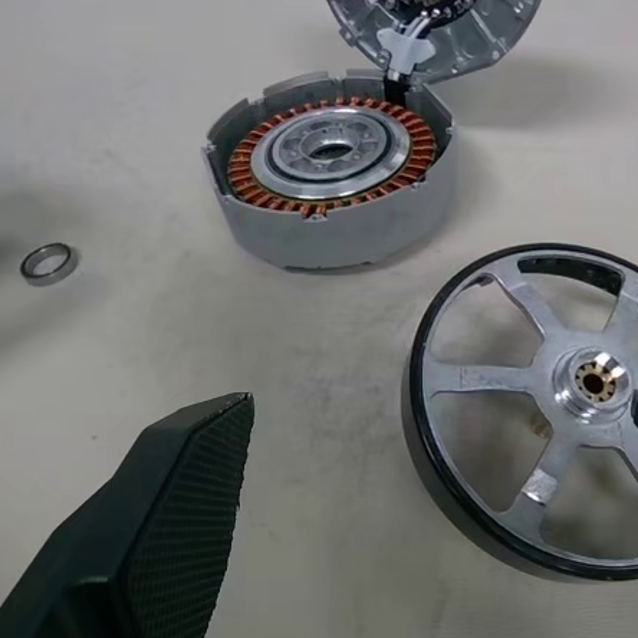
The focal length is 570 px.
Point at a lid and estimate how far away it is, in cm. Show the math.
Pixel: (449, 39)
Endpoints: (347, 41), (518, 41)
Size in the image = 518 − 347 = 171 px
Physical size ≈ 6.6 cm
Distance = focal length × physical size / size in the image = 570 × 6.6 / 171 = 22.0 cm
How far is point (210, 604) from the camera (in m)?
0.080
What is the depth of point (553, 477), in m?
0.125
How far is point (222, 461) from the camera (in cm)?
8.6
